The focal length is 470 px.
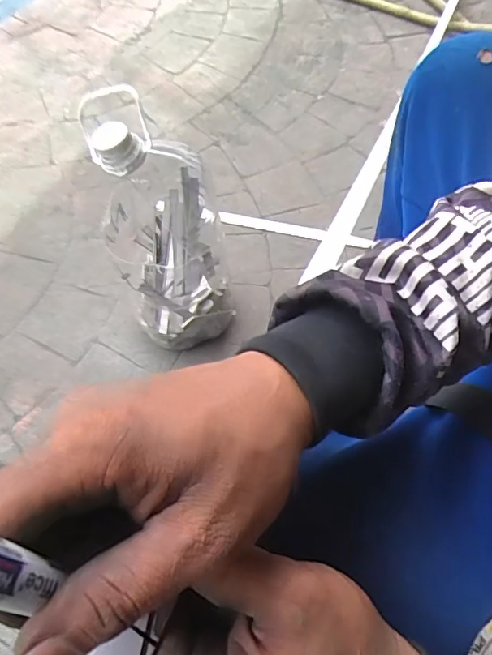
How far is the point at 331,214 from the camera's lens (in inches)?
35.72

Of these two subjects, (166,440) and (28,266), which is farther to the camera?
(28,266)

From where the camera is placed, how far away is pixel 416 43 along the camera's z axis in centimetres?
113.7

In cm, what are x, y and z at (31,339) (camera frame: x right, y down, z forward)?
(-34.2, 1.9, 75.4)

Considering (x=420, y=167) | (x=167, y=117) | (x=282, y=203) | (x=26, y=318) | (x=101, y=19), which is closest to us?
(x=420, y=167)

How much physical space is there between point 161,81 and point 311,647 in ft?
3.67

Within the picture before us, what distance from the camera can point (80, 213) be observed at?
0.88m

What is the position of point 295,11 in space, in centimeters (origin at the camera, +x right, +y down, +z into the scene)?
(12.7, -80.7, 120.8)

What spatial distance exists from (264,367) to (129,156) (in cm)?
37.4

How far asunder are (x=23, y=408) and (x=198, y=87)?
77.0 cm

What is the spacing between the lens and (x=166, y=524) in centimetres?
14.2

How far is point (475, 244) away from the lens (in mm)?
232

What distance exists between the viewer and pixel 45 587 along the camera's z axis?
0.425 ft

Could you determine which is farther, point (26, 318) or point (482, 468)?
point (26, 318)

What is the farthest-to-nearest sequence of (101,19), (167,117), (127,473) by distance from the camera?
(101,19) > (167,117) > (127,473)

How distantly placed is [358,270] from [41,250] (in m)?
0.75

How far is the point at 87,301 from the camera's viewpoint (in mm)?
791

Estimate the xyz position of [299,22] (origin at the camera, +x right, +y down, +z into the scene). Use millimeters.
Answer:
(136, -770, 1194)

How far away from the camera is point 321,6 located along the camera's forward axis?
1222mm

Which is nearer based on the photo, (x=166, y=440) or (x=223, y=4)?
(x=166, y=440)

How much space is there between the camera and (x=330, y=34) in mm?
1170

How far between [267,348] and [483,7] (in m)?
1.47
